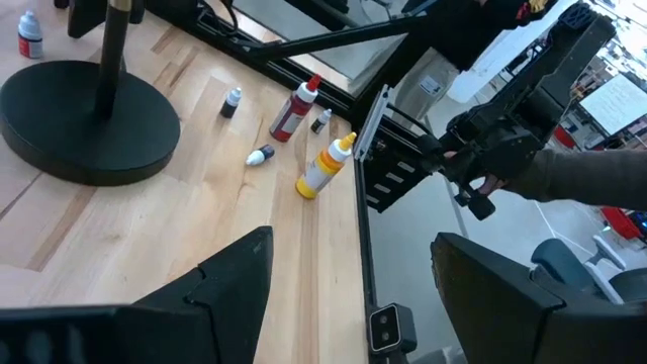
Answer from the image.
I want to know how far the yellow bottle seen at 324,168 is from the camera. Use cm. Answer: 42.9 cm
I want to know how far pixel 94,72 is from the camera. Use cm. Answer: 35.5 cm
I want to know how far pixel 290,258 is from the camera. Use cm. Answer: 38.8 cm
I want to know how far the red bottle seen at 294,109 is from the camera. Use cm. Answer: 46.9 cm
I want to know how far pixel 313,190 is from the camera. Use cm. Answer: 45.6 cm
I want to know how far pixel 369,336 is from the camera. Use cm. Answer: 37.8 cm
